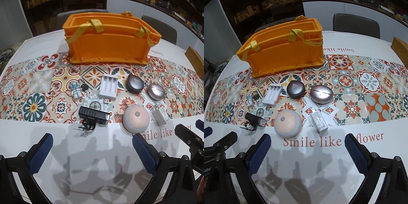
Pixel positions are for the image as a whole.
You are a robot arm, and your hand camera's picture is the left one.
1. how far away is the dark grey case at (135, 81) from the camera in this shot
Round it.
25cm
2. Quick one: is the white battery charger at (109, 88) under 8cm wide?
yes
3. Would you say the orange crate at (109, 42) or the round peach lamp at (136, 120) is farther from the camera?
the orange crate
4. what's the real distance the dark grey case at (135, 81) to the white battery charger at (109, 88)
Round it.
8cm
